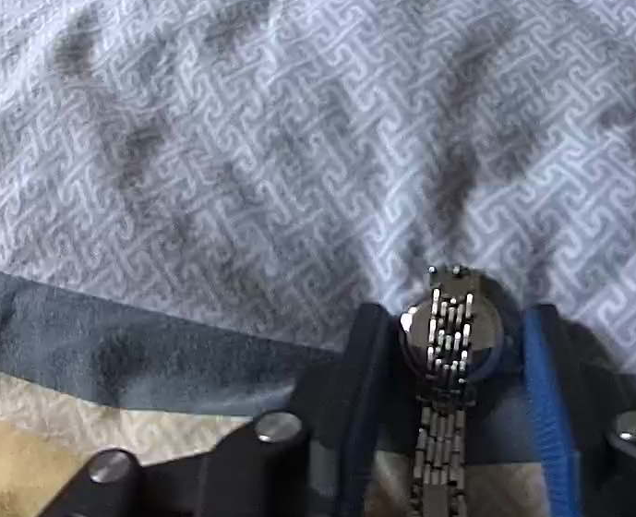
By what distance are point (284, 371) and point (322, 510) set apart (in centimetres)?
3.9

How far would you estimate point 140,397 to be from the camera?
108 mm

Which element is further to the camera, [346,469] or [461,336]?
[461,336]

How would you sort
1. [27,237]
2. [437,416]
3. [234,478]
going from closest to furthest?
[234,478], [437,416], [27,237]

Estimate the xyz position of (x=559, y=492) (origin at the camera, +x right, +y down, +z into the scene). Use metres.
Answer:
(0.032, 0.035, 0.072)

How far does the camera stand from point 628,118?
12.3 cm

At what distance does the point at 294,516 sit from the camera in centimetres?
7.3

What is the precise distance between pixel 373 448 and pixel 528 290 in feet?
0.15

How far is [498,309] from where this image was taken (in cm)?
10.8

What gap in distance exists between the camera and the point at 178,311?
11.5cm

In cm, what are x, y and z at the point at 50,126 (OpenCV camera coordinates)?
(-7.6, -3.3, 14.2)

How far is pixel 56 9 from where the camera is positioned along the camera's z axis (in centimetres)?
16.8

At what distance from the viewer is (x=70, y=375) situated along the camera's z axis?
0.11 m

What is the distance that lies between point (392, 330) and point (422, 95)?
0.193 ft

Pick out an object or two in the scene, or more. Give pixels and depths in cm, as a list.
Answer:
- watch (448, 363): 10.5 cm
- bed (375, 30): 14.2 cm

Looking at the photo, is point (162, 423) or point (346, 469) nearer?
point (346, 469)

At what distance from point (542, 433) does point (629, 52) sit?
0.365 feet

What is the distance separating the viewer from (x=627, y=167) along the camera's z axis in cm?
11.7
